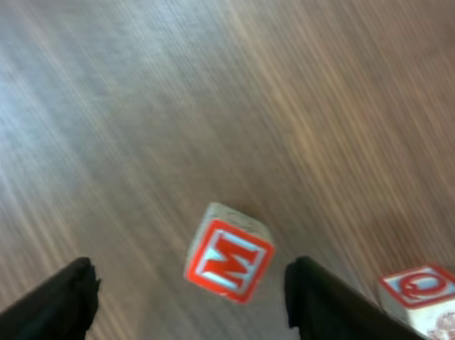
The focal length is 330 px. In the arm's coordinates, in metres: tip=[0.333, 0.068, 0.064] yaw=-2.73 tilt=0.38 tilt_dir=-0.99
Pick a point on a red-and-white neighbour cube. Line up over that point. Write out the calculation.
Red-and-white neighbour cube: pixel (428, 298)
Where the gripper would land: (201, 229)
Gap right in the picture ~ 0.099 m
Gap up in the picture ~ -0.029 m
Picture right, in the arm's axes = (cos(yaw), sin(yaw)) = (cos(-2.73), sin(-2.73)) = (-0.916, -0.400)
Picture up, in the arm's axes = (-sin(yaw), cos(yaw)) = (0.400, -0.916)
Move = gap right * picture right + gap up * picture up = 0.099 * (-0.916, -0.400) + (-0.029) * (0.400, -0.916) = (-0.102, -0.013) m
New position = tip + move = (0.333, 0.068) + (-0.102, -0.013) = (0.231, 0.055) m
Distance to move = sqrt((-0.102)**2 + (-0.013)**2) = 0.103 m
Lined up already (within 0.02 m)? 0.103 >= 0.02, so no
